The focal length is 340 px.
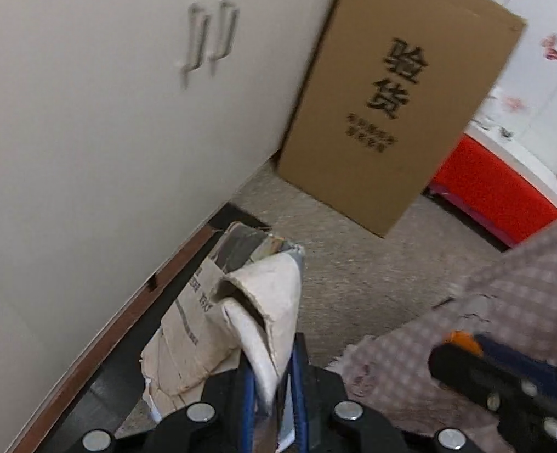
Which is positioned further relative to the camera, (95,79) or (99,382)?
(99,382)

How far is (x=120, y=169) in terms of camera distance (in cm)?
42.3

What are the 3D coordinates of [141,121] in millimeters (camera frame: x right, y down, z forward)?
(-180, -143, 408)

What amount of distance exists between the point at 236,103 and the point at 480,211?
1109mm

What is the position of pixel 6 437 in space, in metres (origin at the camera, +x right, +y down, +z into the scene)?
(-0.497, 0.367, 0.368)

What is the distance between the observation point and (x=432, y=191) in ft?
4.273

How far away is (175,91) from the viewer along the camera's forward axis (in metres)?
0.442

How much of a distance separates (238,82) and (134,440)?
24.68 inches

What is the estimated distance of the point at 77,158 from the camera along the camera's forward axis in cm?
33.2

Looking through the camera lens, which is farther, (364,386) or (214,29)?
(364,386)

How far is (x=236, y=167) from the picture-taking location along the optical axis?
85.8 centimetres

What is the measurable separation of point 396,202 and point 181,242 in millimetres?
651

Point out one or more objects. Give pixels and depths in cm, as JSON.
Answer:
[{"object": "red box", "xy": [490, 190], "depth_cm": 116.0}, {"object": "crumpled newspaper", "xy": [227, 312], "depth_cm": 10.4}]

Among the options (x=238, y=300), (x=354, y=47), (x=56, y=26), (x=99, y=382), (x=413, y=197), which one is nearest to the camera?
(x=238, y=300)

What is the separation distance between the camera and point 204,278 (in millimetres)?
140

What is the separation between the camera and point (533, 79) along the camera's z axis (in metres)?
1.061

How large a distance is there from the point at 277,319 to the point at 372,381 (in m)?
0.447

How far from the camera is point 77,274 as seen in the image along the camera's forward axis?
44.0 centimetres
